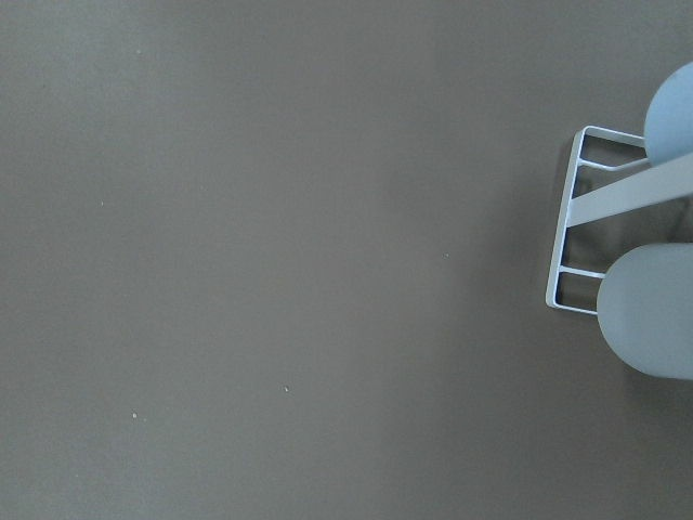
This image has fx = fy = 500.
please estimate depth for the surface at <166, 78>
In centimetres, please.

37.1cm

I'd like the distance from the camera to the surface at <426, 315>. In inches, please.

14.2in

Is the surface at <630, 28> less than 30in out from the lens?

Yes

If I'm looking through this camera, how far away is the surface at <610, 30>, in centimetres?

37.3cm

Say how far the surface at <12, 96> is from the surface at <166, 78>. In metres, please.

0.115m

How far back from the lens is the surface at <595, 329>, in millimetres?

360mm

